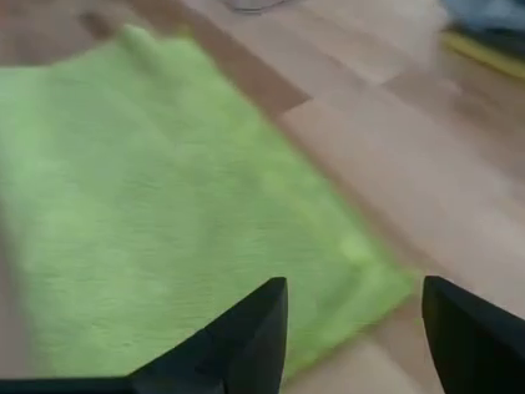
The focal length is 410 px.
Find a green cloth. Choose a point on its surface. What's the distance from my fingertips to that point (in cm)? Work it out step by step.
Where the fingertips would meet: pixel (361, 293), depth: about 10.9 cm
Green cloth: pixel (166, 203), depth: about 22.8 cm
Forward = object depth - fingertip depth = 22.8 - 10.9 = 11.9 cm
Right of the fingertips: about -9.8 cm
Down from the fingertips: about -3.0 cm
Total distance = sqrt(forward^2 + right^2 + down^2) = sqrt(11.9^2 + (-9.8)^2 + (-3.0)^2) = 15.7 cm
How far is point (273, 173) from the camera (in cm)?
24.1
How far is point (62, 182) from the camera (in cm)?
23.8
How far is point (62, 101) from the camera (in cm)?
28.3
